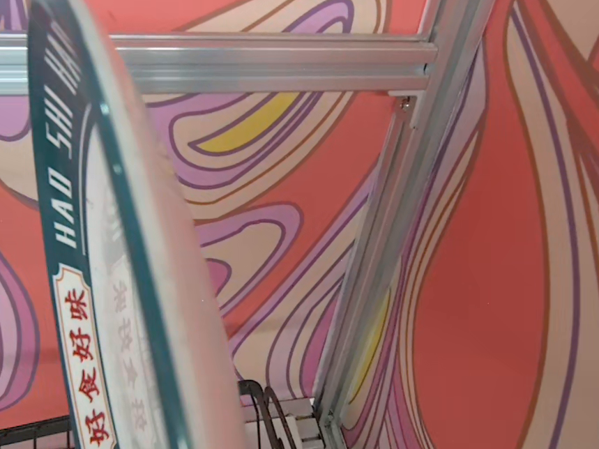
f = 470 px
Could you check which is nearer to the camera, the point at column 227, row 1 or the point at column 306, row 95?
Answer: The point at column 227, row 1.
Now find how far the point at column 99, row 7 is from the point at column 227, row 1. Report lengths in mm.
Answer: 90 millimetres.
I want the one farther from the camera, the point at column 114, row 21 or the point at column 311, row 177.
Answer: The point at column 311, row 177.
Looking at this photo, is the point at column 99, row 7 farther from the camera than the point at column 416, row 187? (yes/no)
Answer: No.
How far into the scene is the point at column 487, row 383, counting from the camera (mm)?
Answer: 369 millimetres.
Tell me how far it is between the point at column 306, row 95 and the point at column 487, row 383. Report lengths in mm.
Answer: 258 millimetres.
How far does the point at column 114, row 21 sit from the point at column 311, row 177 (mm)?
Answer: 212 millimetres.
